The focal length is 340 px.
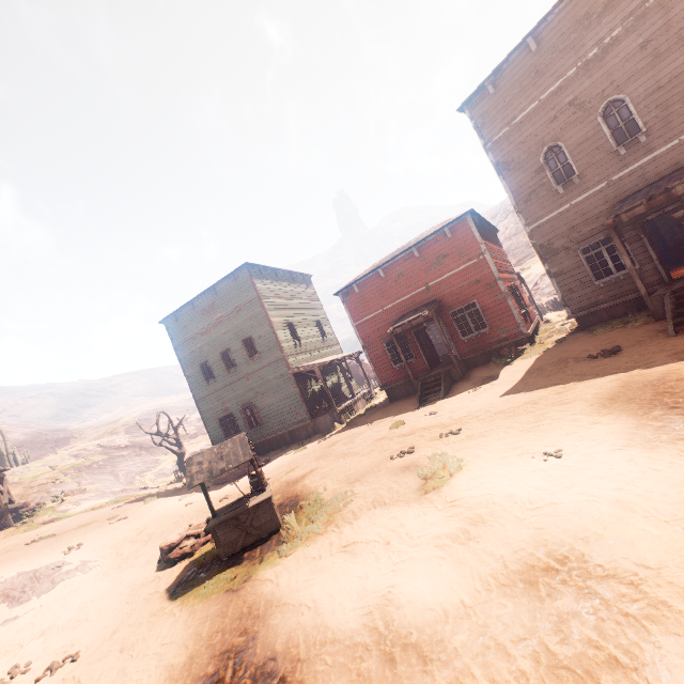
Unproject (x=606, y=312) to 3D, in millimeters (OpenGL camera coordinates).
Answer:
(10230, 1137, -13227)

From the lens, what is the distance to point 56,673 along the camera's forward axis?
19.3ft

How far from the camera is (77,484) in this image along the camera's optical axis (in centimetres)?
3139

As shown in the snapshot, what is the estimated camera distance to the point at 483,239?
16375mm

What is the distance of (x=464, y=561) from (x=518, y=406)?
585 cm

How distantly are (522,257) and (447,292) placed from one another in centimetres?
3650

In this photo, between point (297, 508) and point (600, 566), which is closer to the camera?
point (600, 566)

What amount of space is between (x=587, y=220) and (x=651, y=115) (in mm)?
3331

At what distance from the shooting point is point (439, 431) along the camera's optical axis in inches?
386

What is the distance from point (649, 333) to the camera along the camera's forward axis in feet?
33.2

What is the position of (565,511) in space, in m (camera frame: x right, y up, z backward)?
(2.75, -2.08, -4.20)

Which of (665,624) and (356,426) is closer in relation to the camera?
(665,624)

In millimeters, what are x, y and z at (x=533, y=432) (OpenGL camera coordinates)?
(3940, -1855, -7023)

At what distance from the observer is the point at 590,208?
497 inches

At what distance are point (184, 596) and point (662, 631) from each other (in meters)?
7.41

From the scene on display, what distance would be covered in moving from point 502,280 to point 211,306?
17.2 metres

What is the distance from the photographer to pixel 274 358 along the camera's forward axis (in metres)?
20.6

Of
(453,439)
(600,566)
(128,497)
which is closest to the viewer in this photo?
(600,566)

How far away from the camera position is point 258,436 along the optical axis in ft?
70.9

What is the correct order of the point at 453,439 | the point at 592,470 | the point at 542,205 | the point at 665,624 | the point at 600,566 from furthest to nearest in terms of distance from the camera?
the point at 542,205, the point at 453,439, the point at 592,470, the point at 600,566, the point at 665,624

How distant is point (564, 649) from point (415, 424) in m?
9.13

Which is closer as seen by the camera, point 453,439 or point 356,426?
point 453,439

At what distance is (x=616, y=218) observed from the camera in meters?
10.6
